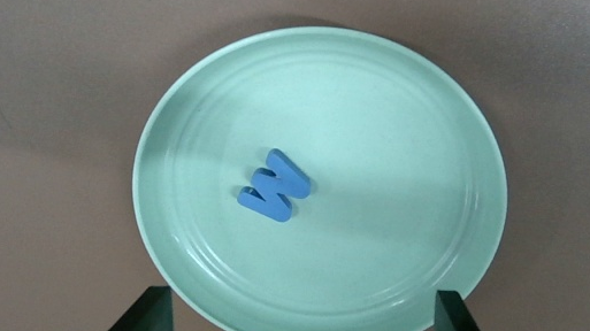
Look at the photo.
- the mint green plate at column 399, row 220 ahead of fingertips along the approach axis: 10.2 centimetres
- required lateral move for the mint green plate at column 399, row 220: Right
